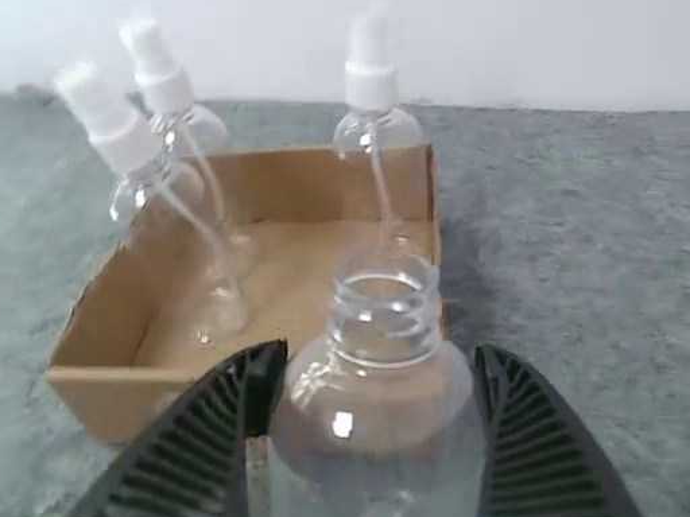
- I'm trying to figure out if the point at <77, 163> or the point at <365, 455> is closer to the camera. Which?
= point at <365, 455>
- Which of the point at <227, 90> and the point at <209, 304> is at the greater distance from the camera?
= point at <227, 90>
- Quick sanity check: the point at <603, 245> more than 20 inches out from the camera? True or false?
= False
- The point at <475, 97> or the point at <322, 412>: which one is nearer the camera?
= point at <322, 412>
